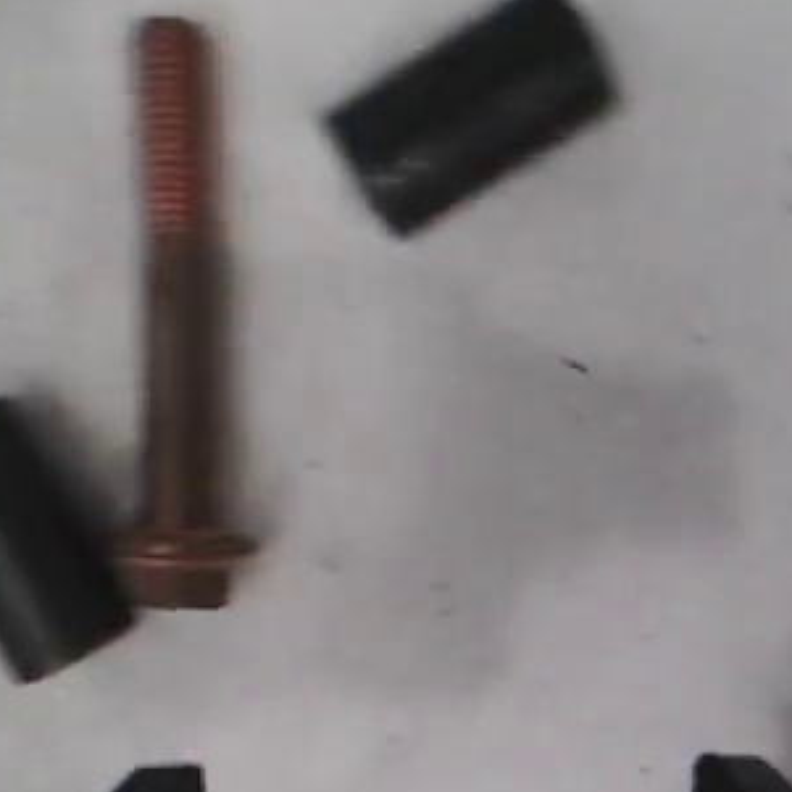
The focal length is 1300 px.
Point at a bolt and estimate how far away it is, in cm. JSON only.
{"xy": [169, 324], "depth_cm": 16.8}
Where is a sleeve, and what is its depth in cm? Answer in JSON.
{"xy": [9, 540], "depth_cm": 16.3}
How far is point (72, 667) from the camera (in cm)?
18.0
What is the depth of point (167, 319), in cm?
16.8
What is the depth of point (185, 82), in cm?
16.5
